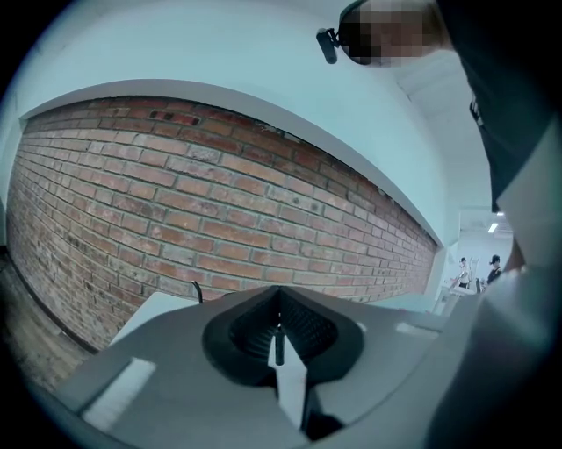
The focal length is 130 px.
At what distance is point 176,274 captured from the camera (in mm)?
360

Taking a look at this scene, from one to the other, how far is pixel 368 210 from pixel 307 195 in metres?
0.379

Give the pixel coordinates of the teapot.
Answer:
(200, 295)

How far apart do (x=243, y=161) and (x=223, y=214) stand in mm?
191

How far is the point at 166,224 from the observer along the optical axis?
1.141ft

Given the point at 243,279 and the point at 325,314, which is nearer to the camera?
the point at 325,314

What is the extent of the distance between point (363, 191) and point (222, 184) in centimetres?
64.2

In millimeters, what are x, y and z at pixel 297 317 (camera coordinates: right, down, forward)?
(12, 64, 80)

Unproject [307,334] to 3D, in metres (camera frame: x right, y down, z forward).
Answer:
(0.018, 0.072, 0.070)

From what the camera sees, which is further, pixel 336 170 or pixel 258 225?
pixel 336 170

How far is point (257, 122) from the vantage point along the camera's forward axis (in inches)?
16.58

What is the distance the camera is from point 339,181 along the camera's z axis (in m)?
0.547

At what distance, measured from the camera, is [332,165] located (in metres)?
0.531

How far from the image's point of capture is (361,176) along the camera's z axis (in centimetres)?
59.1

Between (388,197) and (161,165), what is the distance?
1.127 metres

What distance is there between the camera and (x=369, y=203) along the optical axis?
0.618 metres

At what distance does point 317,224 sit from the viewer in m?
0.520

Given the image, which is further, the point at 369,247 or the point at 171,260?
the point at 369,247
